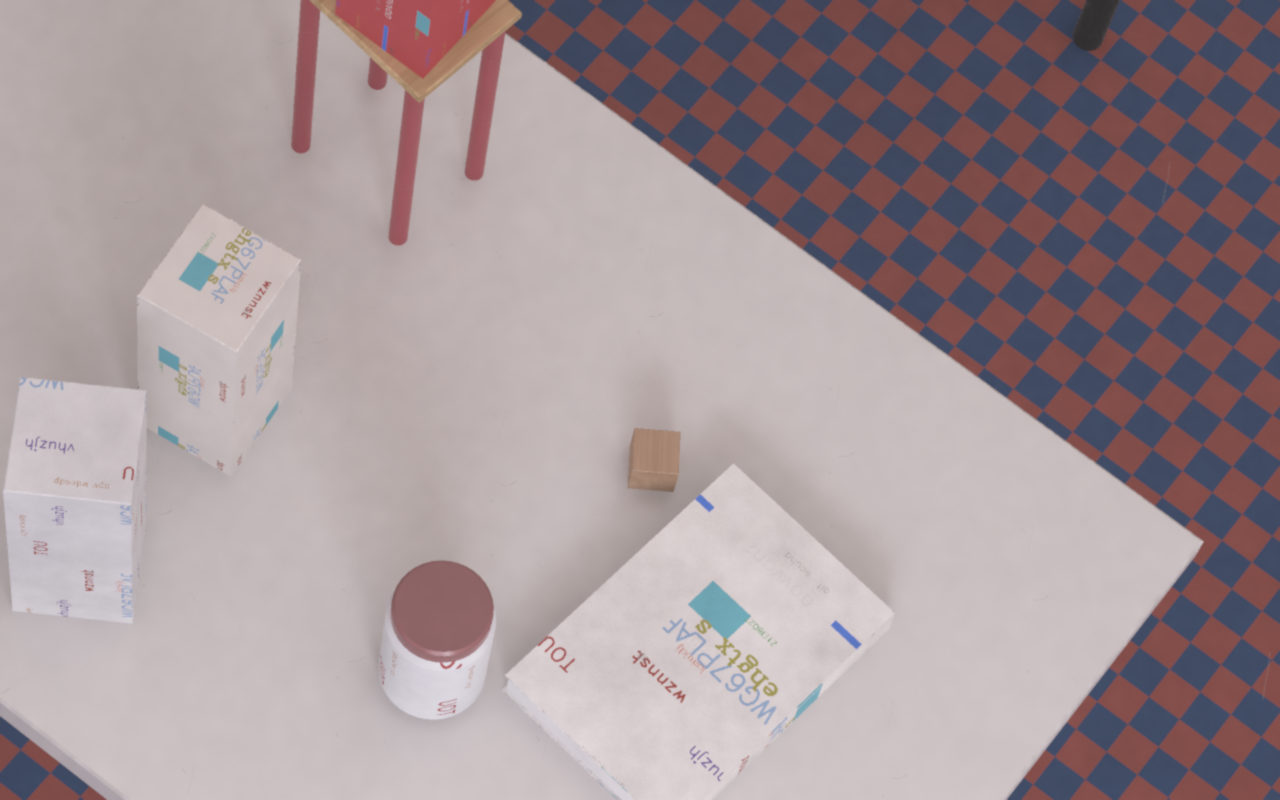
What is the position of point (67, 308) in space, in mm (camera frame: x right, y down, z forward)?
(-366, -58, 2746)

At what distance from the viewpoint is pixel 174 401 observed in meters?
2.655

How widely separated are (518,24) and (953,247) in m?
0.434

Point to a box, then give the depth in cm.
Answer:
(217, 338), 254.0 cm

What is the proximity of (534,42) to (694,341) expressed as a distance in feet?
3.518

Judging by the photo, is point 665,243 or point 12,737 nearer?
point 665,243

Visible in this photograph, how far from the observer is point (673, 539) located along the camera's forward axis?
8.843ft

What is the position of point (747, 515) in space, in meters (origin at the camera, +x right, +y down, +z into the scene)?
(0.068, 0.073, 2.707)

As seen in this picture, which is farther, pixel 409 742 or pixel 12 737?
pixel 12 737

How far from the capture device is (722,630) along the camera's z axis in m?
2.674

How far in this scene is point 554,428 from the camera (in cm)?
274.7

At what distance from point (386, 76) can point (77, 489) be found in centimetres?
45.5

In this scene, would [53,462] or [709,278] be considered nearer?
[53,462]

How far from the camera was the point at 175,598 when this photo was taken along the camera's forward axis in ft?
8.772

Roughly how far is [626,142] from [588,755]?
1.431 ft

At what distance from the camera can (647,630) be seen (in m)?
2.669

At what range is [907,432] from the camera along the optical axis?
2.772 m

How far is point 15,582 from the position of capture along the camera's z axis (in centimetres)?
261.4
